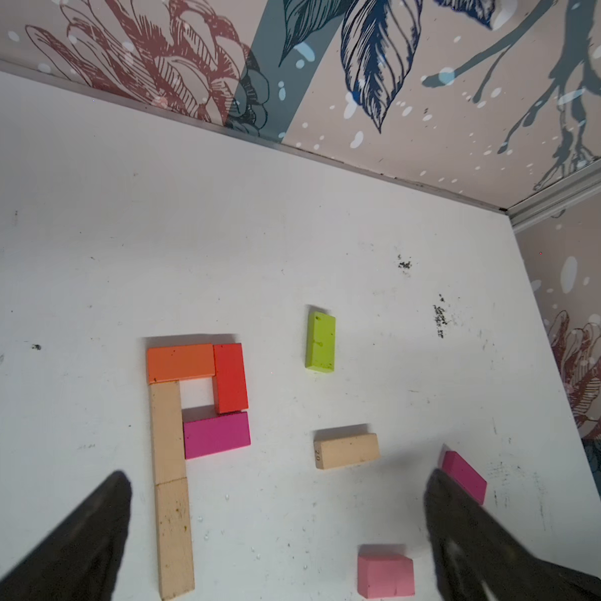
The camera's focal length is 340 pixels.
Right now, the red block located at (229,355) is 240 millimeters from the gripper tips.
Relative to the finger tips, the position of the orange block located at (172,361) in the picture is higher.
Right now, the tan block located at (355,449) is 298 millimeters from the gripper tips.
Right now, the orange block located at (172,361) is 230 millimeters from the gripper tips.
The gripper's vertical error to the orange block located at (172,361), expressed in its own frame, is 102 millimeters down.
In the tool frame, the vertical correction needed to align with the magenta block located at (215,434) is 155 millimeters down.
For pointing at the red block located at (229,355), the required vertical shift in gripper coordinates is down.
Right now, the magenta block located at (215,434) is 226 millimeters from the gripper tips.
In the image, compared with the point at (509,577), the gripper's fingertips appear higher.
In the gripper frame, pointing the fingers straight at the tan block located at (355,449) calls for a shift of 86 millimeters right and 214 millimeters down.
